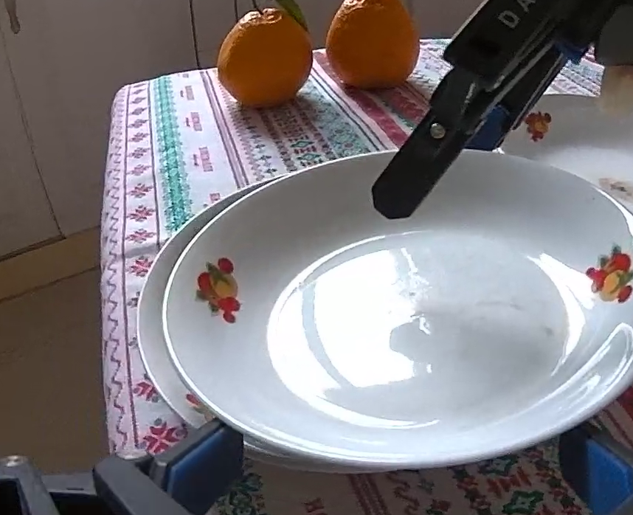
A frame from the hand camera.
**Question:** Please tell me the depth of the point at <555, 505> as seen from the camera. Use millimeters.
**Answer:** About 163 mm from the camera.

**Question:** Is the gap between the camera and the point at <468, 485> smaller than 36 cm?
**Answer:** yes

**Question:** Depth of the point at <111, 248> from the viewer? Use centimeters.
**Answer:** Looks like 30.1 cm.

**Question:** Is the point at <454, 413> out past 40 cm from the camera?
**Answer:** no

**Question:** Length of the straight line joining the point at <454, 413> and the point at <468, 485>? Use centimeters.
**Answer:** It's about 3.2 cm.

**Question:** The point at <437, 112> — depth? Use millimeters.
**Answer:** 177 mm, roughly.

